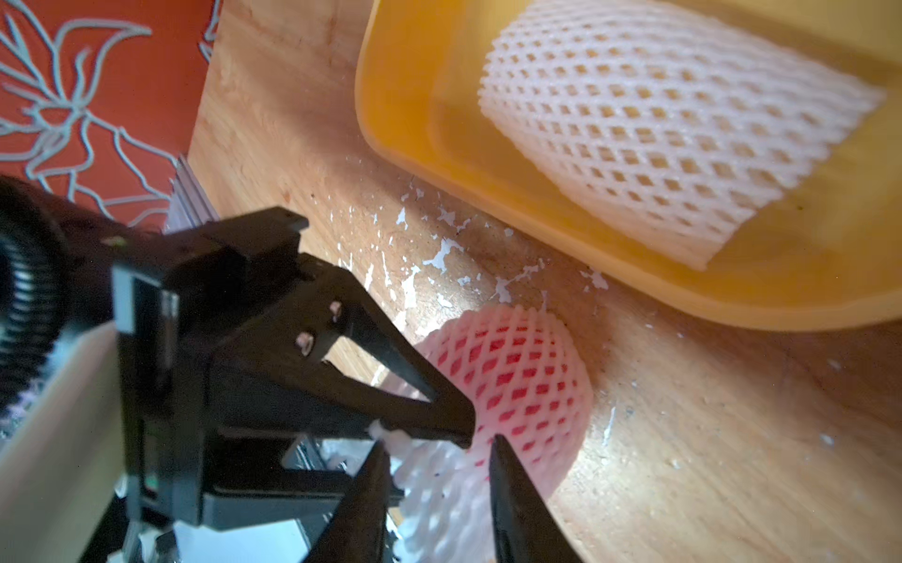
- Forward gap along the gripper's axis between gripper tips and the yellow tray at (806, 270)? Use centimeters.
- about 5.0 cm
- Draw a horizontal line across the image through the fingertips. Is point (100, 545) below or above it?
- below
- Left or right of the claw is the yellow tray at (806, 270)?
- right
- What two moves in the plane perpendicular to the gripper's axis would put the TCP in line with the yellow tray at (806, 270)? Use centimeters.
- right 14.3 cm, then up 3.3 cm
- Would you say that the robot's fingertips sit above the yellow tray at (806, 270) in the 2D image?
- no
